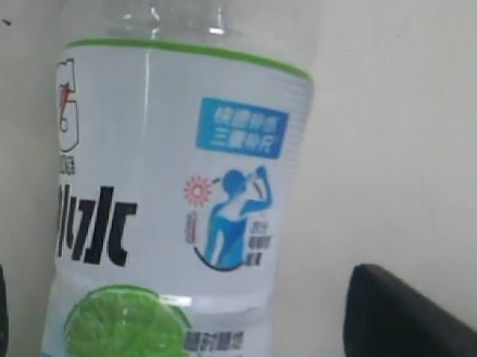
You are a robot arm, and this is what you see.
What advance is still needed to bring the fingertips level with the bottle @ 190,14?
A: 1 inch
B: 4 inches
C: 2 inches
A: 1 inch
